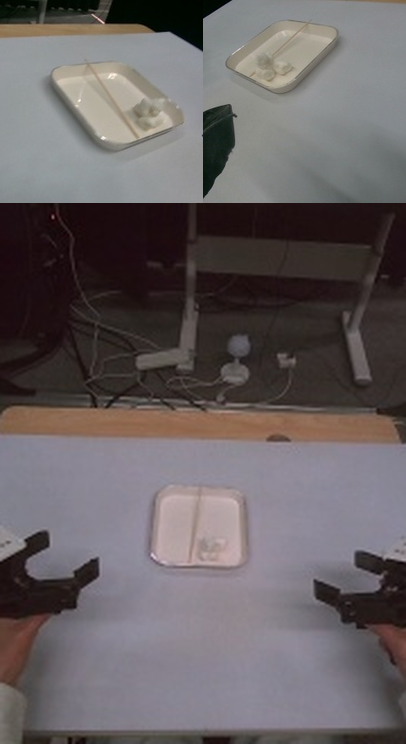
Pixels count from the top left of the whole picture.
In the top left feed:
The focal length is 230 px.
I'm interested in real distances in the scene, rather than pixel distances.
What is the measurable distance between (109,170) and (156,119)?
0.117 meters

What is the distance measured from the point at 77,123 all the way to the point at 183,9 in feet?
3.133

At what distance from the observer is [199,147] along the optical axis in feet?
1.027

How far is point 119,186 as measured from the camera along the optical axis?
0.739 ft

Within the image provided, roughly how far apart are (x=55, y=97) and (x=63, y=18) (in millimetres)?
2097

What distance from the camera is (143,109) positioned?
1.030 feet

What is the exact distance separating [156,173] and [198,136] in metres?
0.110

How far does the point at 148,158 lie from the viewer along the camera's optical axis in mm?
267

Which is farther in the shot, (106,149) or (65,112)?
(65,112)

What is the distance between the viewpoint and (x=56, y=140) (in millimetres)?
243

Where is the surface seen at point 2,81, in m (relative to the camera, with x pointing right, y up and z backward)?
(-0.129, 0.027, -0.290)

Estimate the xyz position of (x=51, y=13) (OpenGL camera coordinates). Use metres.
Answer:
(-0.492, 0.867, -2.232)

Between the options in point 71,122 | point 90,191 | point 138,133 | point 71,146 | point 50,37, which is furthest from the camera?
point 50,37

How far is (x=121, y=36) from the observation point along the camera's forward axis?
542 millimetres

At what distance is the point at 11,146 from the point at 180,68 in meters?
0.391

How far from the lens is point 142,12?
49.15 inches

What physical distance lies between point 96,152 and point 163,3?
105.6cm

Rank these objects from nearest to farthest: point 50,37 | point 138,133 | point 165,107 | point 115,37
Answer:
point 138,133, point 165,107, point 50,37, point 115,37

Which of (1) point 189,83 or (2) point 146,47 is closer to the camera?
(1) point 189,83

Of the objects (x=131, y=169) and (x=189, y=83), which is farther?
(x=189, y=83)

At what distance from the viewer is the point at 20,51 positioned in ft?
1.184

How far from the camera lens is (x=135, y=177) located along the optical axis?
0.785 feet

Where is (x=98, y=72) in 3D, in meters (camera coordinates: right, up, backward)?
(-0.006, 0.046, -0.374)
